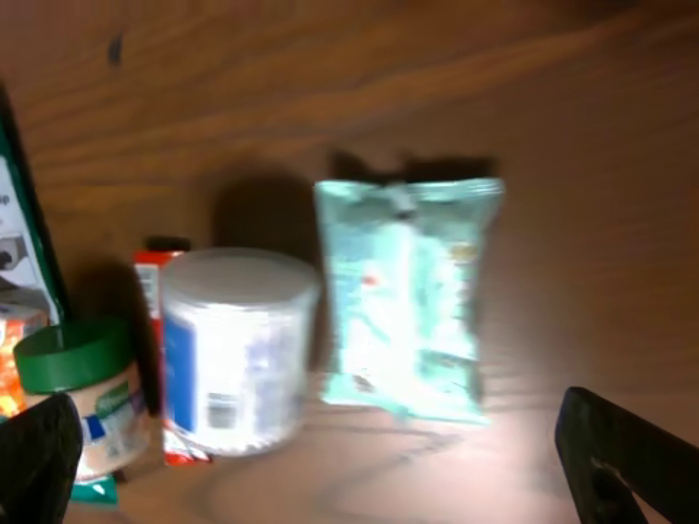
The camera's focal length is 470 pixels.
the green-lid jar at pixel x=73, y=357 side relative to gripper (left/right): left
L/R of the green packet at pixel x=404, y=230 w.r.t. gripper: right
forward reach from the jaw tips to the green packet at pixel x=404, y=230 (cm): 13.4
